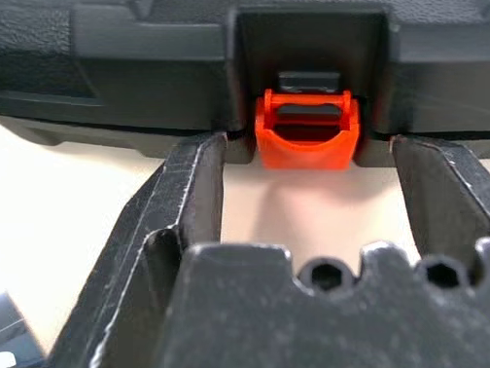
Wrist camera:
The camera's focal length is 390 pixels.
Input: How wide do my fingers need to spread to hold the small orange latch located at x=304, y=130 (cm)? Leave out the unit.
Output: 2.6
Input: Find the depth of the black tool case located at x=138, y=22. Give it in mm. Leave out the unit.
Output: 85
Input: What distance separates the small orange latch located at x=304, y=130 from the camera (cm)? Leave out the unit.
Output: 10.4
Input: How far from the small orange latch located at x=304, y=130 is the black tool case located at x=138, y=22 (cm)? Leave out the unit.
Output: 4.8
